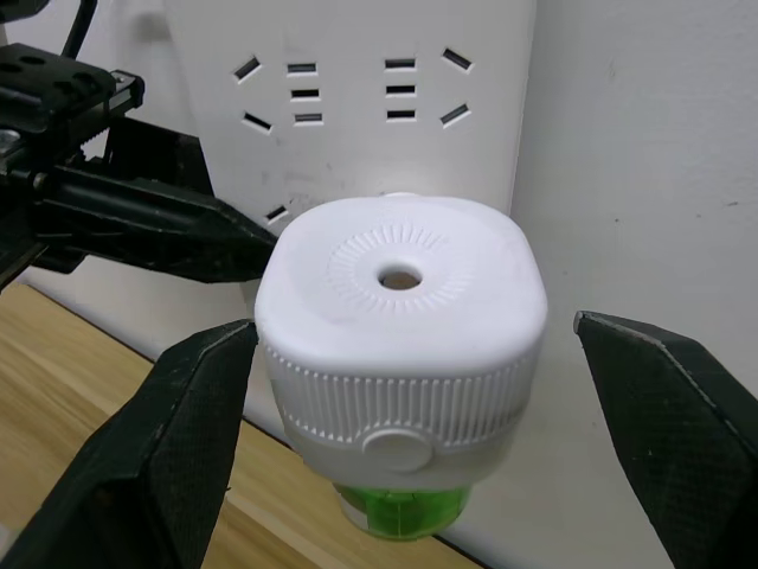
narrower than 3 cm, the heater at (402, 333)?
No
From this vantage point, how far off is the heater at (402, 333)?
8.4 cm
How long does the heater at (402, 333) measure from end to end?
9.1 cm
